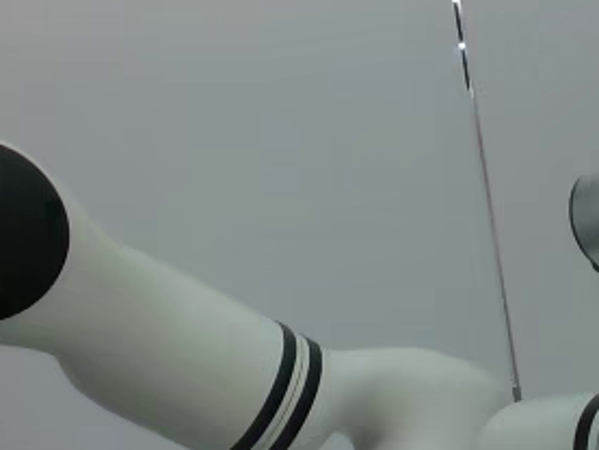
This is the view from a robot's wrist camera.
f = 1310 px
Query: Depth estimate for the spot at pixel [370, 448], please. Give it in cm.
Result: 54 centimetres
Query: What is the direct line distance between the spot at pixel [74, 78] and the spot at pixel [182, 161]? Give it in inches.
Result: 3 inches
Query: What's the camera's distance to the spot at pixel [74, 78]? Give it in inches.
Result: 34 inches
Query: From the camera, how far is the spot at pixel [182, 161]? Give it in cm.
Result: 86 centimetres
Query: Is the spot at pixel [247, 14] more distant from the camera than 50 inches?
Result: no
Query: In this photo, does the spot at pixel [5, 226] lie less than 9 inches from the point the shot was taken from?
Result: no
